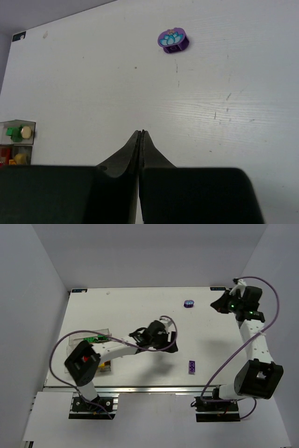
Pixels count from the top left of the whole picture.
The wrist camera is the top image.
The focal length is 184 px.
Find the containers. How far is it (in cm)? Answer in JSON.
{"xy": [29, 125], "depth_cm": 61.8}
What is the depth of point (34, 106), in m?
0.66
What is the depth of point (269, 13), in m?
0.34
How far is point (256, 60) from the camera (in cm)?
33.3
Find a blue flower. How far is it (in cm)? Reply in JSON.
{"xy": [173, 40], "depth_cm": 38.7}
